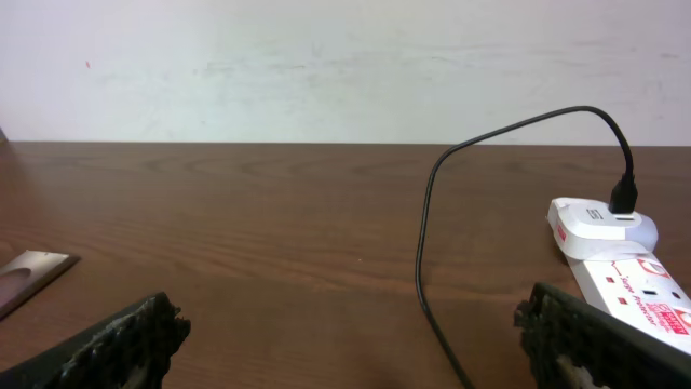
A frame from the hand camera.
- between the point at (241, 97) and the point at (474, 367) which is further from camera
- Farther: the point at (241, 97)
- Calculate the distance from the point at (435, 176) to the point at (664, 279). Answer in centimeters.
- My estimate is 26.5 cm.
- For this image, determine the depth of the point at (528, 193). Answer in centimeters.
- It's 43.6 cm away.
- How far does the point at (352, 16) lie from the point of view of this shot in centimeters?
- It's roughly 53.2 cm from the lens.
- Along the viewing direction, how far away is the point at (539, 324) in centimeters?
- Maybe 8.4 cm.
- What is the depth value of the point at (435, 176) in centimeters?
- Close to 49.4 cm.
- What's the depth to the point at (664, 279) in centimeters?
- Maybe 28.2 cm.
